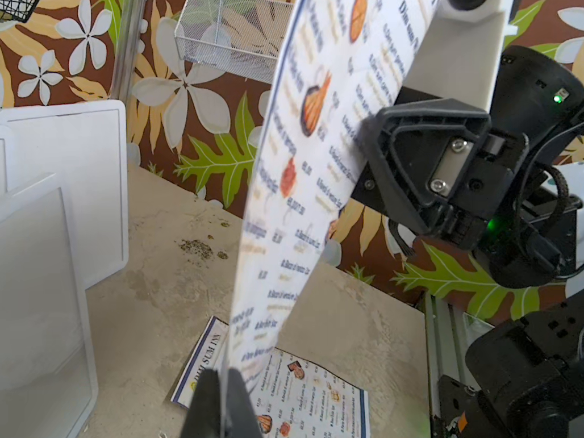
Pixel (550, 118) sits 27.5 cm from the camera.
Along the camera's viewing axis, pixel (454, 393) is 57.2 cm out.
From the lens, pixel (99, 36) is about 68.9 cm away.
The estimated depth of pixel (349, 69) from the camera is 11.5 cm.
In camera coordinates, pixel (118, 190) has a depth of 47.6 cm.
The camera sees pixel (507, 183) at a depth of 22.2 cm.
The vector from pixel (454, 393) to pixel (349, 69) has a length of 55.3 cm.
